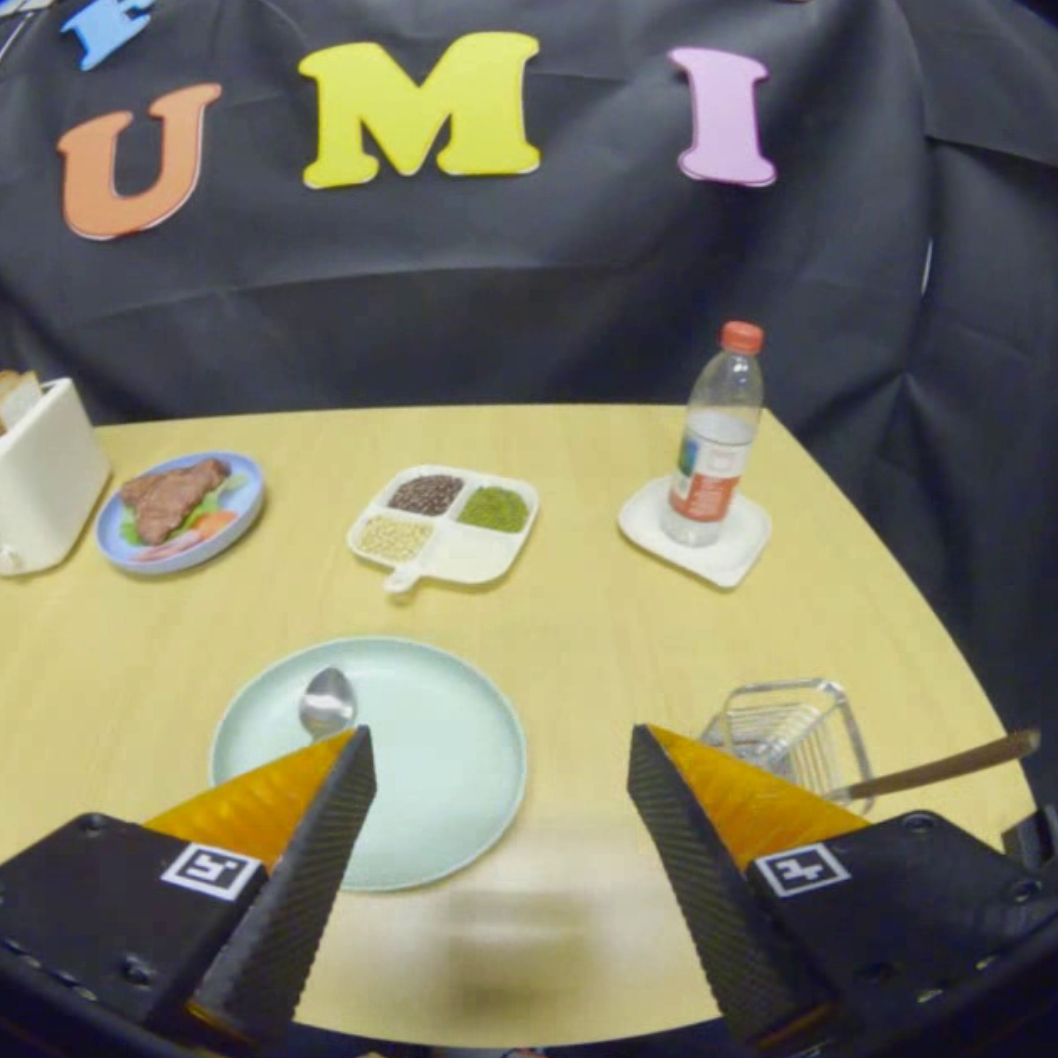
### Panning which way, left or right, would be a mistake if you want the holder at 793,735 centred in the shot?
left

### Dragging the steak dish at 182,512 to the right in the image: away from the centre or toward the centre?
toward the centre

